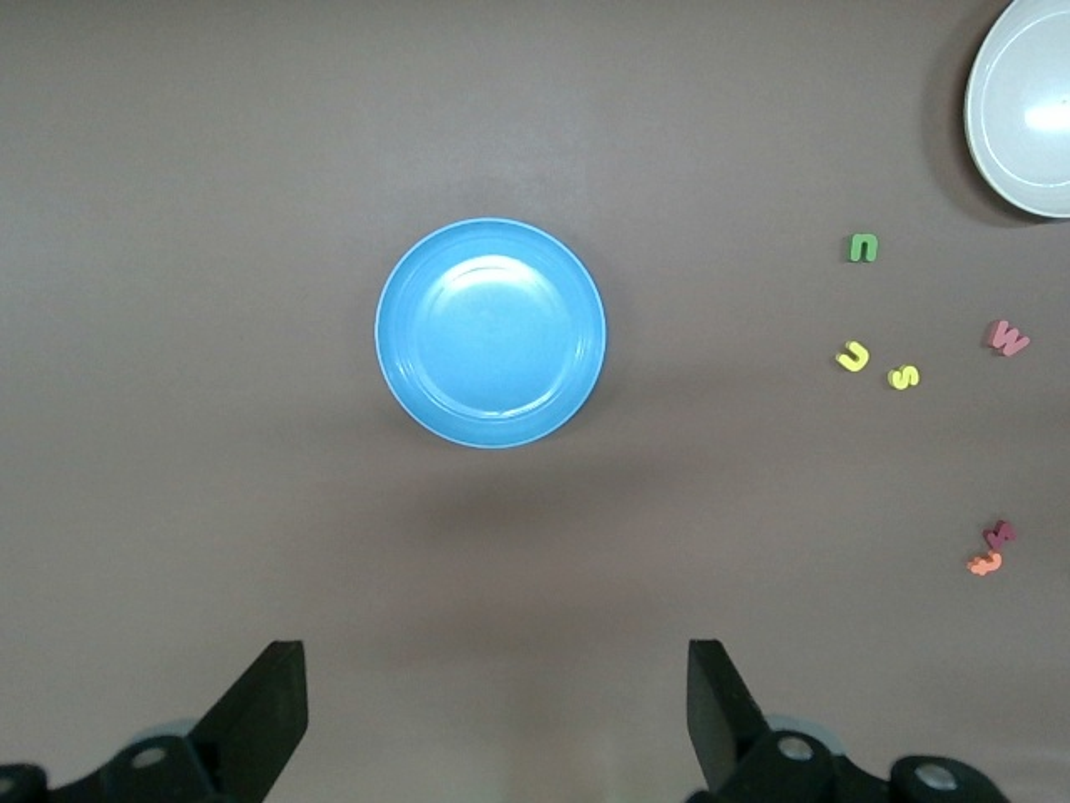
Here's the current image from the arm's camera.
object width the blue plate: 20 centimeters
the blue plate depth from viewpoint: 57 centimeters
